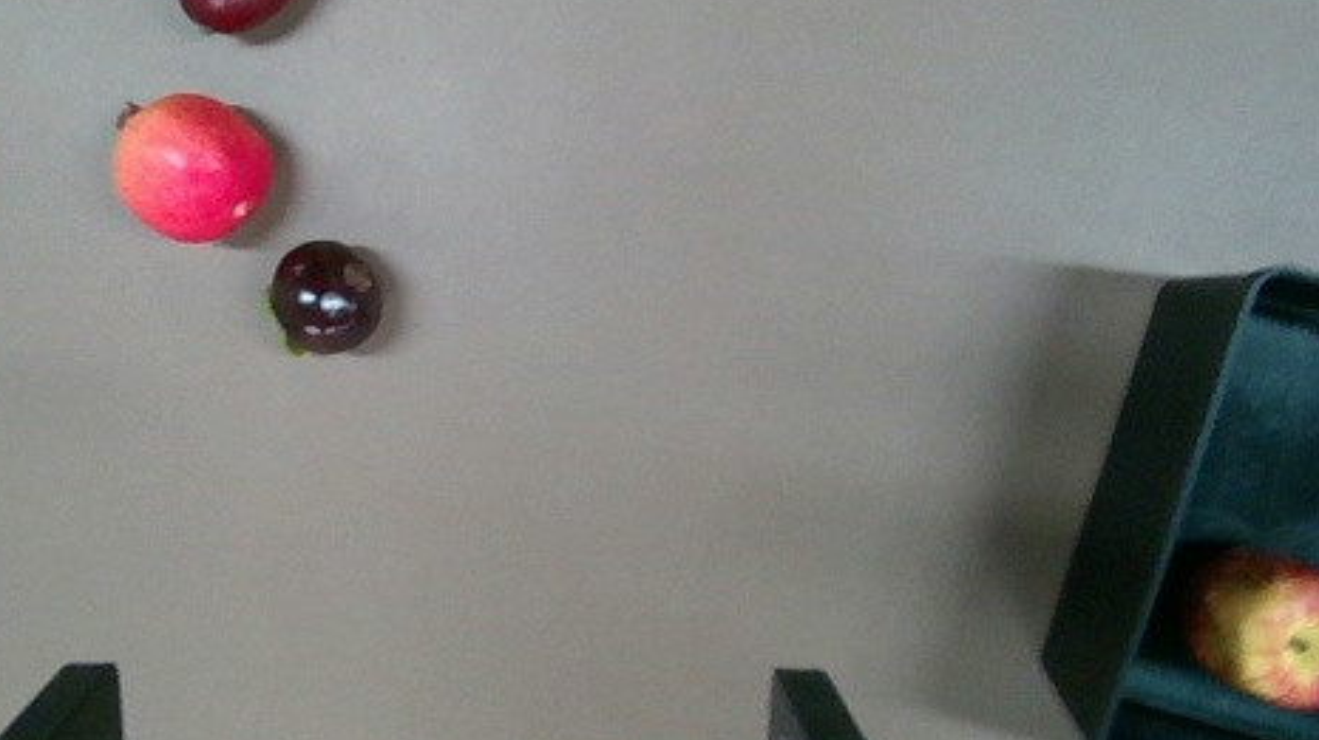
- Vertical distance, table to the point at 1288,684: 6.8cm
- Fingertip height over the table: 44.5cm
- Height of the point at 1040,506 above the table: 0.0cm
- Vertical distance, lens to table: 60.1cm
